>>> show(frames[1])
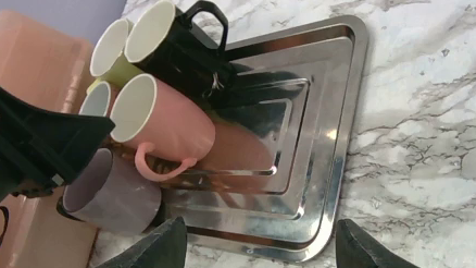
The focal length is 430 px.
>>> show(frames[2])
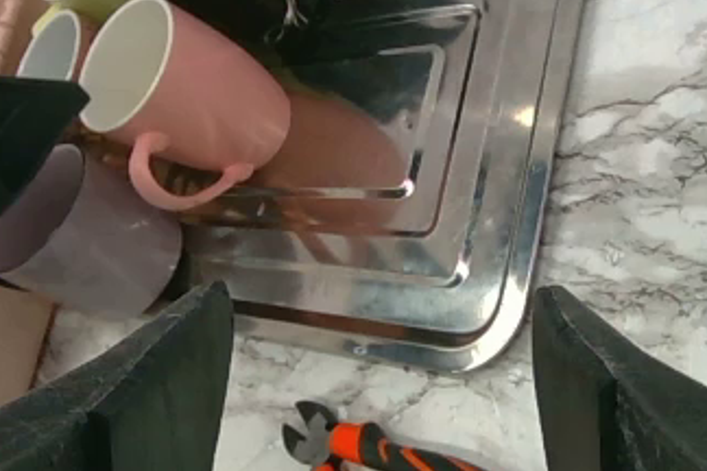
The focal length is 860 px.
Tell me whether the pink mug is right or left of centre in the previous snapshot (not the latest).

left

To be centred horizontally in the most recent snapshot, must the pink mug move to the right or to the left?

right

